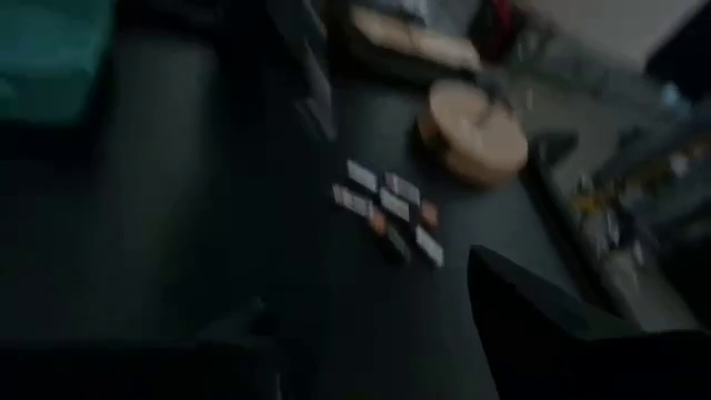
[INFO] closer to viewer the point at (172, 336) vs the point at (562, 71): The point at (172, 336).
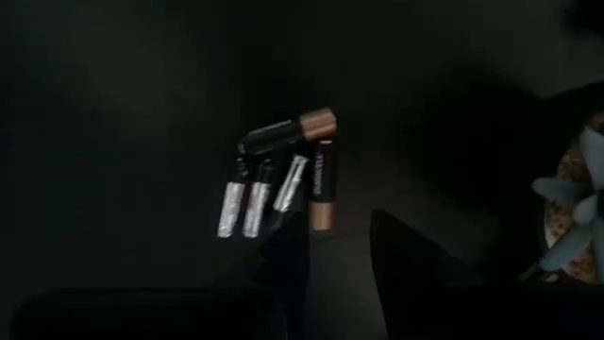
[INFO] closer to viewer the point at (178, 256) vs the point at (34, 72): The point at (34, 72).
